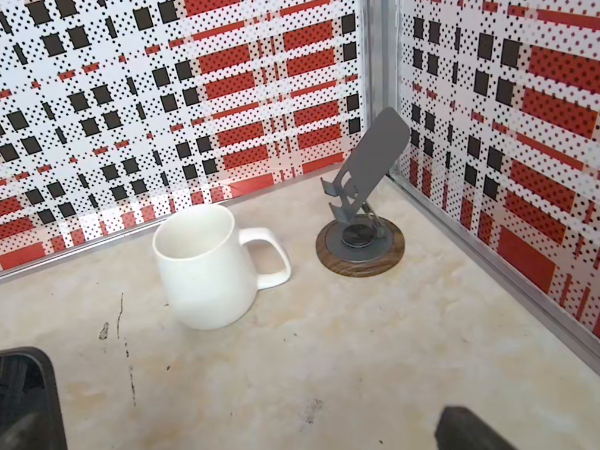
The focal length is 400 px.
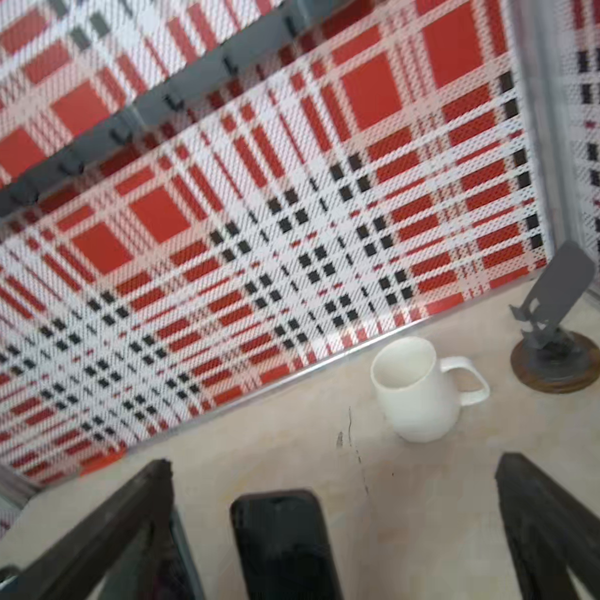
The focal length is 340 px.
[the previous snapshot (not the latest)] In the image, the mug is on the left.
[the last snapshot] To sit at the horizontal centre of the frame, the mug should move left.
